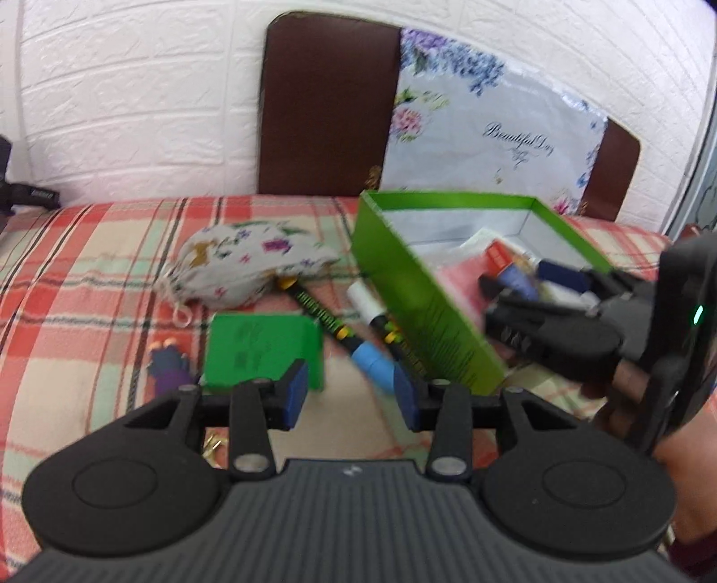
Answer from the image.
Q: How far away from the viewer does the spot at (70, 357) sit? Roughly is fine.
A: That's 7 in.
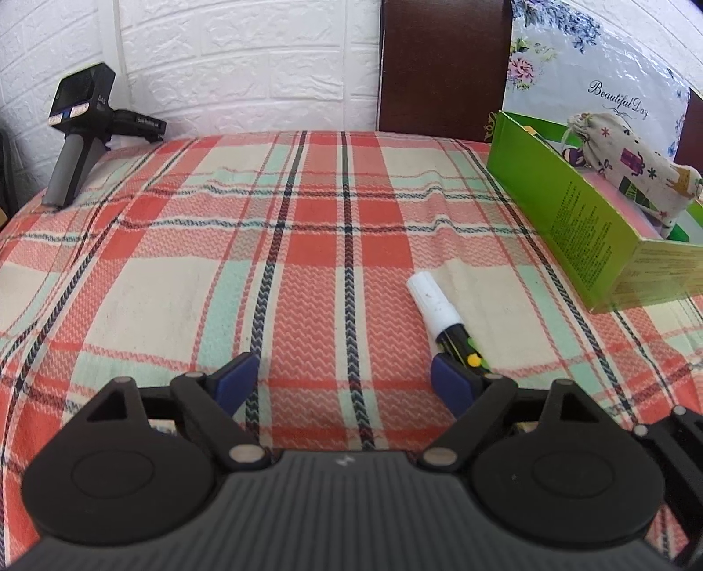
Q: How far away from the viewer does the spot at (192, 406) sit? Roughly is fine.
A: That's 3 in.
